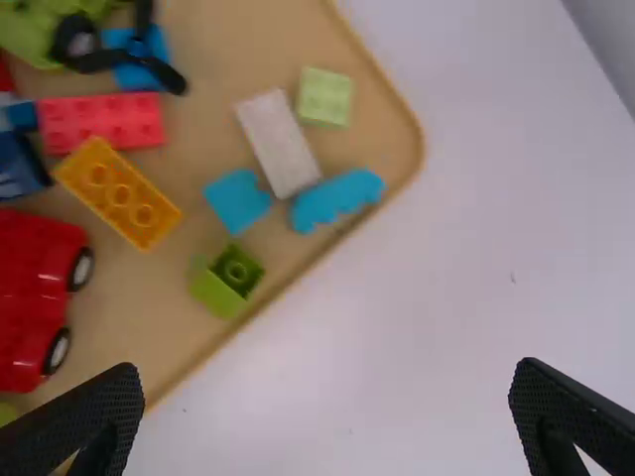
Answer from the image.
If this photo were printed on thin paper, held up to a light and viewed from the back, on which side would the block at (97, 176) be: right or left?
Right.
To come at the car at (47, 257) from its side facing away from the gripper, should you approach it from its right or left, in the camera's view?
Left.
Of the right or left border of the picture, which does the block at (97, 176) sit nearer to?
Left.
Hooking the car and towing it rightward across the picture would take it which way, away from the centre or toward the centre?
Toward the centre.
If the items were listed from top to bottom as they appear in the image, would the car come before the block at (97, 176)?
No.
